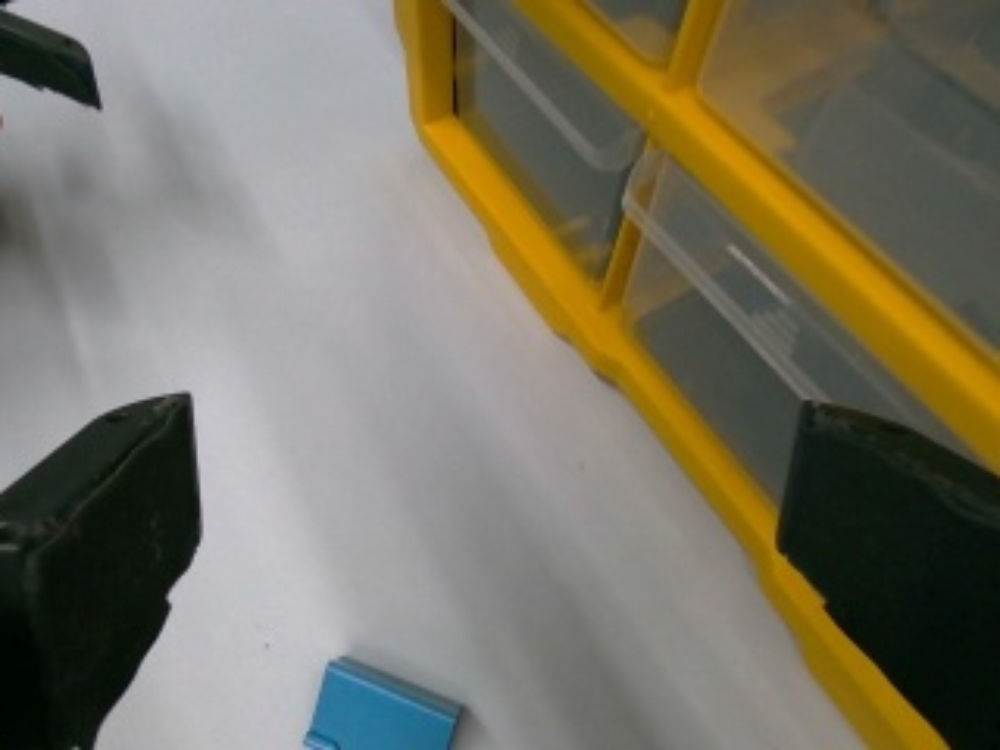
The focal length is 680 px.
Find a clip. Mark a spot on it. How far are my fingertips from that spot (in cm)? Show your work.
Where the fingertips would meet: pixel (475, 414), depth ~ 11.2 cm
Clip: pixel (385, 710), depth ~ 19.8 cm
Ahead = object depth - fingertip depth = 19.8 - 11.2 = 8.6 cm
Right of the fingertips ~ -1.9 cm
Down from the fingertips ~ 9.2 cm
Distance = sqrt(ahead**2 + right**2 + down**2) = sqrt(8.6**2 + (-1.9)**2 + 9.2**2) = 12.7 cm
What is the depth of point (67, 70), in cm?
24.3
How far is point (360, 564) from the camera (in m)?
0.237
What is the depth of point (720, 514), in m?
0.226
